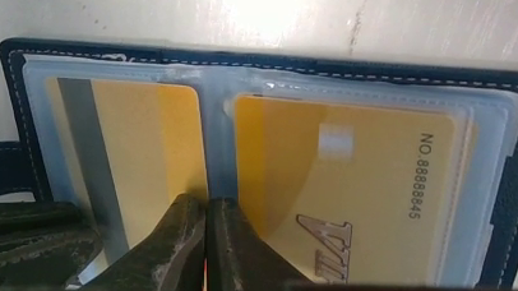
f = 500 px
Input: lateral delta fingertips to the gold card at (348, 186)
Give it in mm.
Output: That's 39 millimeters to the right.
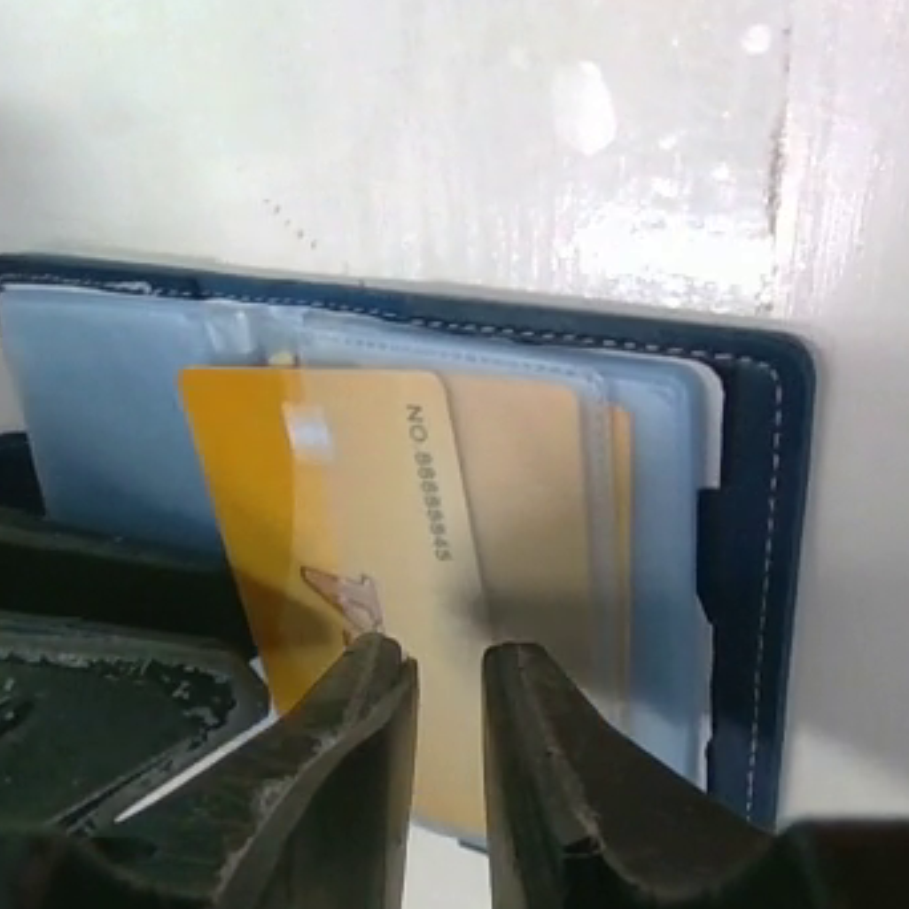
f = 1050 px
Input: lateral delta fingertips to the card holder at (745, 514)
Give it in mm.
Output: That's 39 millimeters to the right.
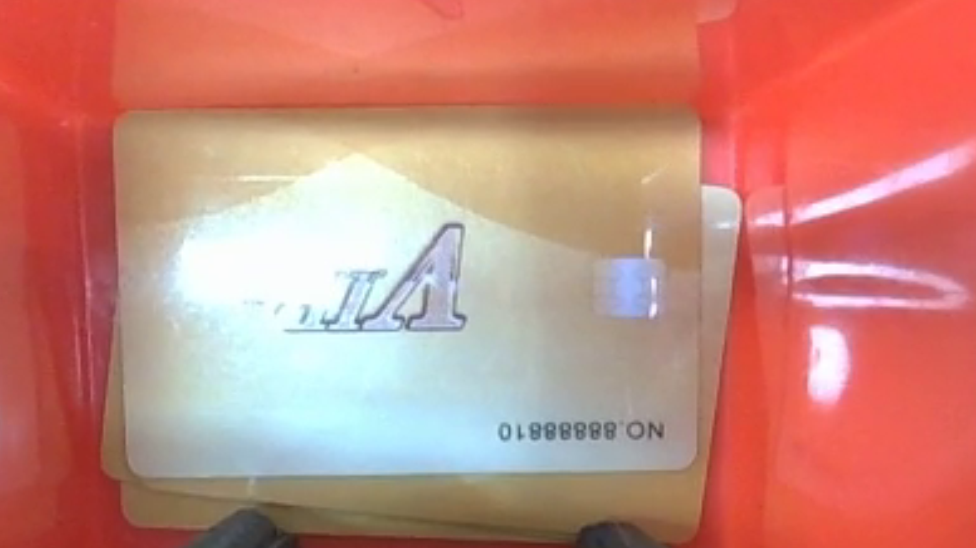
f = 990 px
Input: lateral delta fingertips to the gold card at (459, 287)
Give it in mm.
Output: That's 5 millimeters to the right.
